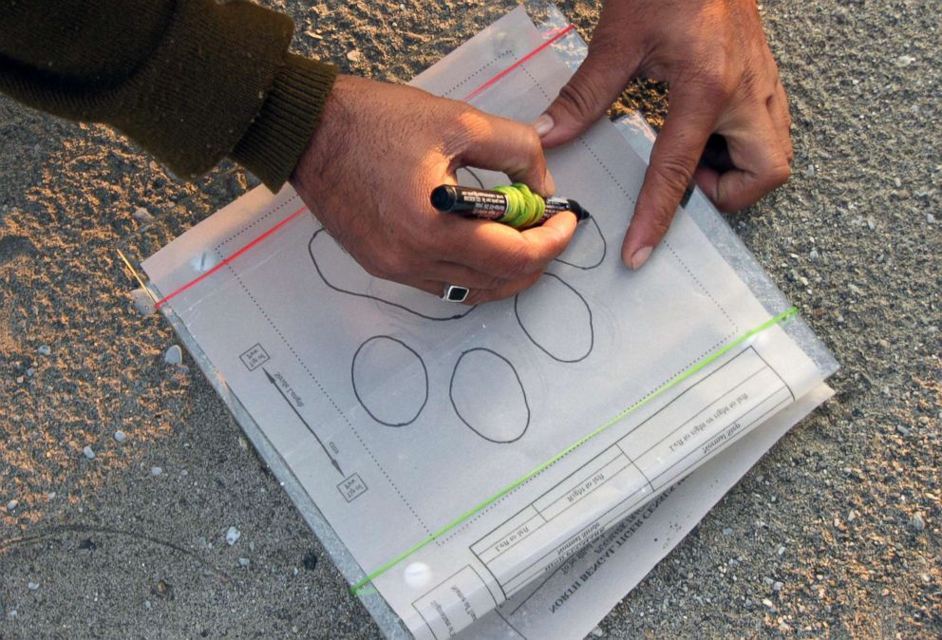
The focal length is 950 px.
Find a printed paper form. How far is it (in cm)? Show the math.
Position in the image: (481, 372)
Edges: (206, 353), (819, 377)
Apparent size = √((819 − 206)² + (377 − 353)²) = 613 px
True size ≈ 28.6 cm
Depth = focal length × true size ÷ apparent size = 950 × 28.6 ÷ 613 = 44.3 cm
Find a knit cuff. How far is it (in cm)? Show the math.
Position in the image: (285, 121)
Edges: (257, 176), (316, 61)
Apparent size = √((316 − 257)² + (176 − 61)²) = 129 px
True size ≈ 5.4 cm
Depth = focal length × true size ÷ apparent size = 950 × 5.4 ÷ 129 = 39.8 cm
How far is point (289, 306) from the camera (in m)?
0.454
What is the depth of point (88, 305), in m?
0.484
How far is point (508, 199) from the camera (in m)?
0.405
